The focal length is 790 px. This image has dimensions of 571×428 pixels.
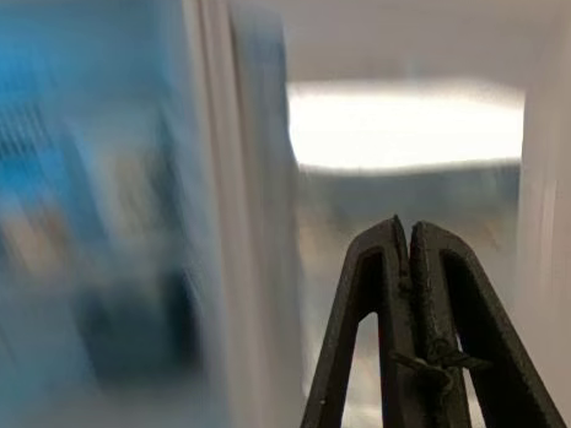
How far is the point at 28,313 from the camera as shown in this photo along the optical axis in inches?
30.39

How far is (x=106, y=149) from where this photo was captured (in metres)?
0.66

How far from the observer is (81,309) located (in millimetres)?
726

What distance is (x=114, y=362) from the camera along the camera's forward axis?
72.0 cm

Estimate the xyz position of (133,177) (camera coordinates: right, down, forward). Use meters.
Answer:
(-0.120, -0.027, 0.661)

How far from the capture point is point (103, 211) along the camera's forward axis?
2.204 ft

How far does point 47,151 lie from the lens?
0.69 meters

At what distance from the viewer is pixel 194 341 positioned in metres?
0.72

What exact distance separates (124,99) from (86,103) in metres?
0.03

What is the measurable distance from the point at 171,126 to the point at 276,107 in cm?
21.5

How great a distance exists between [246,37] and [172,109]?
23.0 cm

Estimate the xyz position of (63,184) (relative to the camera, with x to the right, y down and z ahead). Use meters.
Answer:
(-0.178, -0.022, 0.670)

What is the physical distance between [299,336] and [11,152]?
34.9 cm

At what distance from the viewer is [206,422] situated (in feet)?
2.27

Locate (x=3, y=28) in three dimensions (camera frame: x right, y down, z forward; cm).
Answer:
(-23.0, -15.0, 69.9)

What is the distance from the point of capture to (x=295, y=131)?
462 mm
